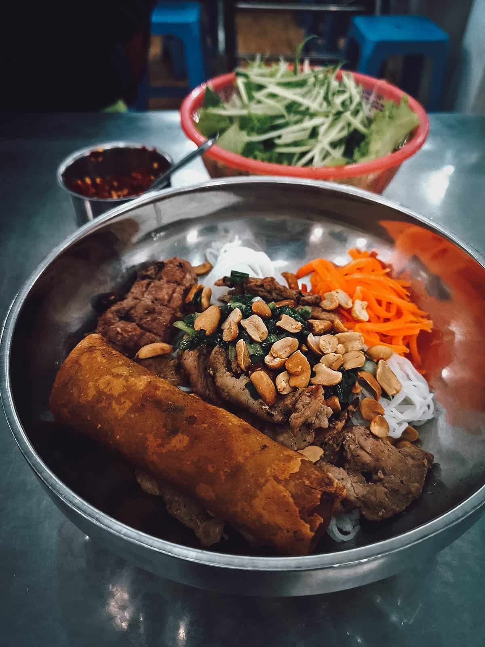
<question>Can u tell how long the fried spring roll at pixel (195, 448) is
Use a full sentence.</question>
<answer>The longest side of the fried spring roll at pixel (195, 448) is approximately 5in.</answer>
<question>With the gripper opened to 3in, will the fried spring roll at pixel (195, 448) fit between the fingers? Write 1 for yes and 0 for no.</question>
<answer>1</answer>
<question>Judging from the image, how far is the small metal cup at pixel (103, 168) from the fried spring roll at pixel (195, 448)? Use a full sentence.</question>
<answer>The actual distance between the small metal cup at pixel (103, 168) and the fried spring roll at pixel (195, 448) is close to 10in.</answer>
